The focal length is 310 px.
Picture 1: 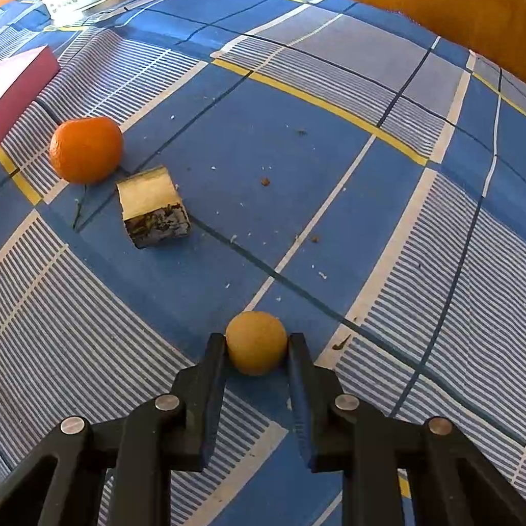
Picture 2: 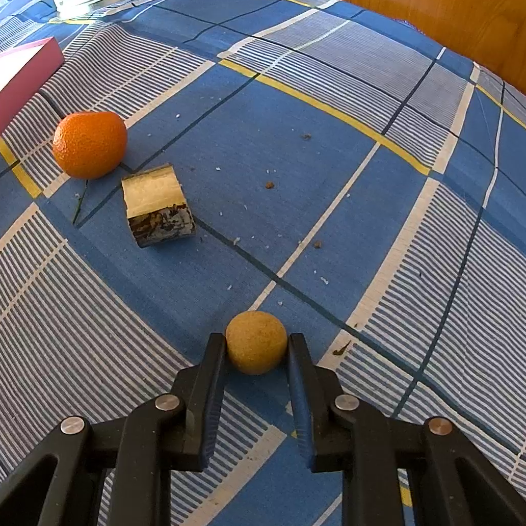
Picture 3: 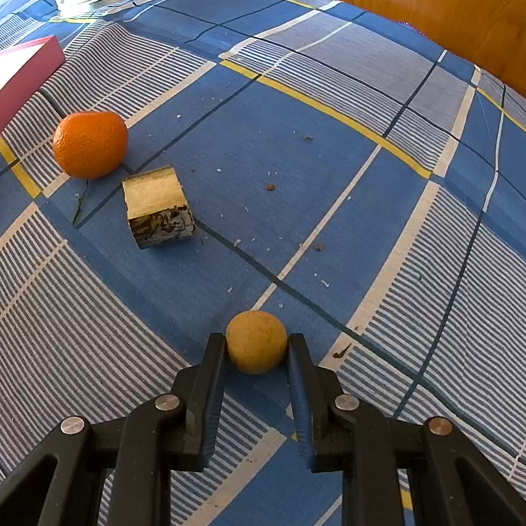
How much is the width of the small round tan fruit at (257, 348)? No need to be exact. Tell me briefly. Something like 1 inch.
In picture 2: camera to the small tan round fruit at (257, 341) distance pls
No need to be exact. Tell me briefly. About 4 inches from the camera.
